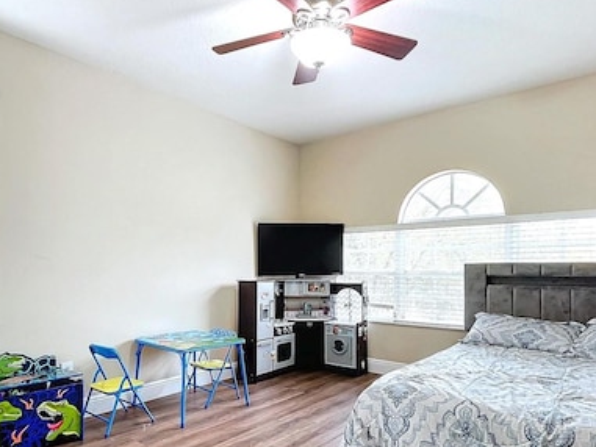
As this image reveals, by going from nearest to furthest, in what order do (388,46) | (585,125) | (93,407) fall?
1. (388,46)
2. (93,407)
3. (585,125)

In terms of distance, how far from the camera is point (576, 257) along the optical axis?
4.10m

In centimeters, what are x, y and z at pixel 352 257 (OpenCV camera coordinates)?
(63, 43, 539)

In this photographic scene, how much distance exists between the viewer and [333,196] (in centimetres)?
558

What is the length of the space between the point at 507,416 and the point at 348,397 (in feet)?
6.92

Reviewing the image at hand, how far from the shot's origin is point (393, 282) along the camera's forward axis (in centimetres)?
504

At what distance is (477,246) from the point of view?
458cm

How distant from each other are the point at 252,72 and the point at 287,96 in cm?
61

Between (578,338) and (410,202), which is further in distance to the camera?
(410,202)

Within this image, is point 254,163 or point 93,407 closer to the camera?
point 93,407

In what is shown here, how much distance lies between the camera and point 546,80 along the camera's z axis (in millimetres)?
4215

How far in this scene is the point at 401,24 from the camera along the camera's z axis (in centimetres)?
314

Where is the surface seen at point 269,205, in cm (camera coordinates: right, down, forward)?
(-37, -20, 541)

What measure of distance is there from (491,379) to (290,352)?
8.75ft

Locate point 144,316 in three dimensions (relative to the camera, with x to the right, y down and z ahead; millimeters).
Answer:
(-1405, 854, 3834)

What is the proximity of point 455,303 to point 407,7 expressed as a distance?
2.90 meters

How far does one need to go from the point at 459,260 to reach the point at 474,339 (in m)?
0.99

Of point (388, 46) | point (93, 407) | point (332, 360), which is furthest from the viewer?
point (332, 360)

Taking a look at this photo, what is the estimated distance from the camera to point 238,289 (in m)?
4.81

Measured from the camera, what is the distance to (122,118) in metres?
3.81

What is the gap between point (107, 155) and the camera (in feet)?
12.0

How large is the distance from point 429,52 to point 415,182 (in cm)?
164

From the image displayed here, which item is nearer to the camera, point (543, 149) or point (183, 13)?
point (183, 13)
